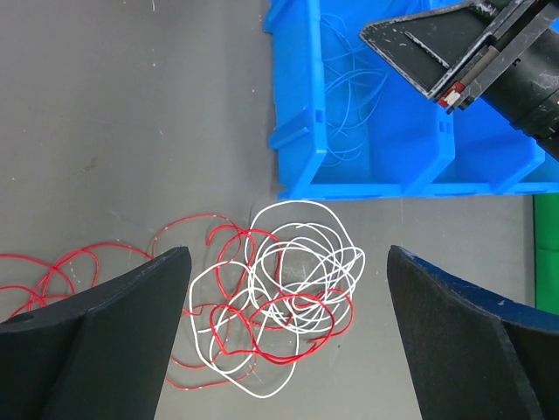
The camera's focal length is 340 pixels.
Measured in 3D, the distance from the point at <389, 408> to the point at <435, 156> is 33 cm.
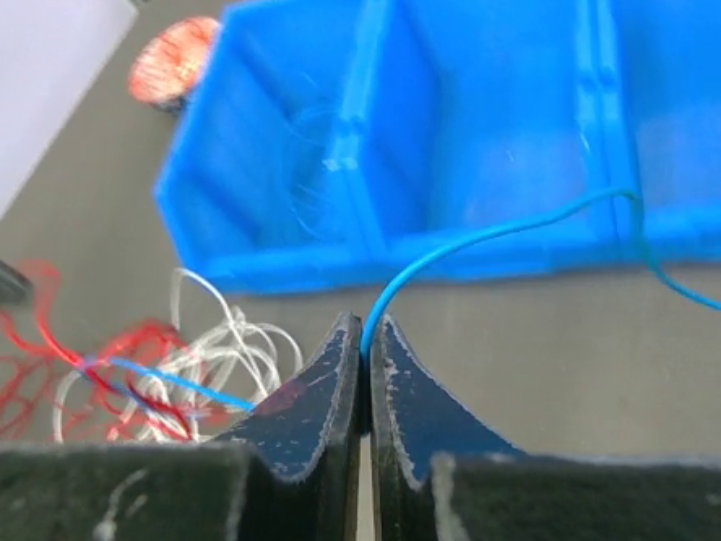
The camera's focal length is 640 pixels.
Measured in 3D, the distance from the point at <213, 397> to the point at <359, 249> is 17 cm.
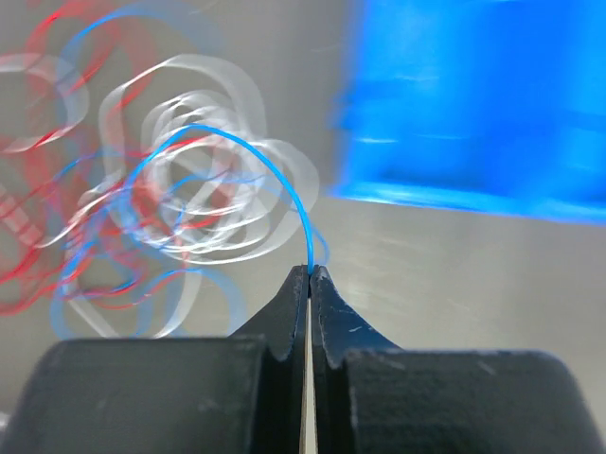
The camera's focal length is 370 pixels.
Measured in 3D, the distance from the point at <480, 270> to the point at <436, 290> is 5 cm.
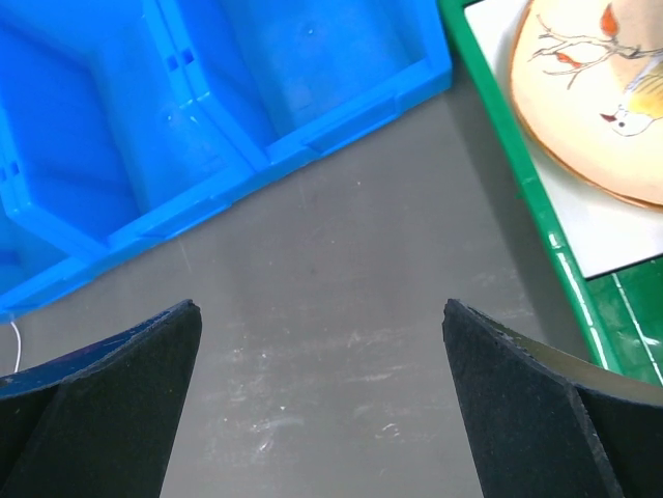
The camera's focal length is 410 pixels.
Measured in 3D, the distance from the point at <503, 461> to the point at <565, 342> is 22 cm.
